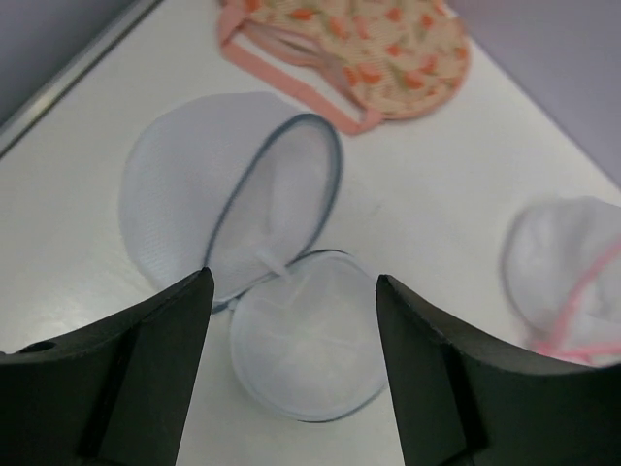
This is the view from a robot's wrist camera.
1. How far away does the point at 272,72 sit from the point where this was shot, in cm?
39.6
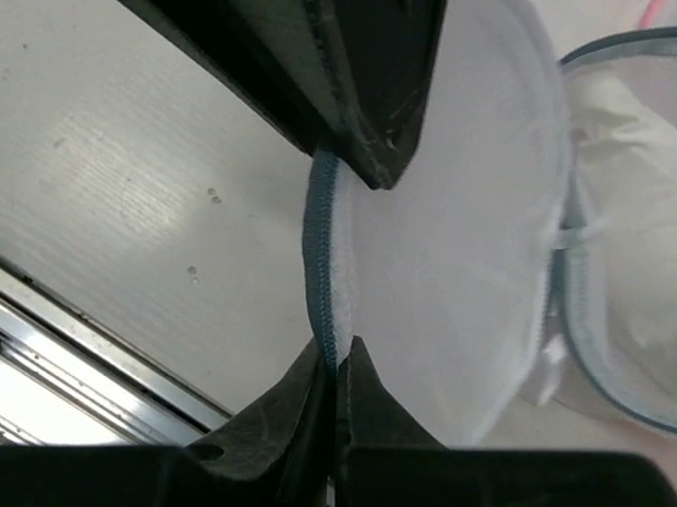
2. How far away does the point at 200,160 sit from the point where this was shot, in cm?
29.8
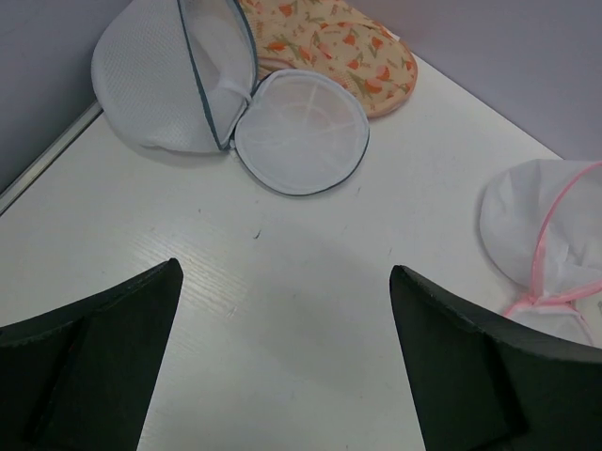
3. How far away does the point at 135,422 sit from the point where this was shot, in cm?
11.1
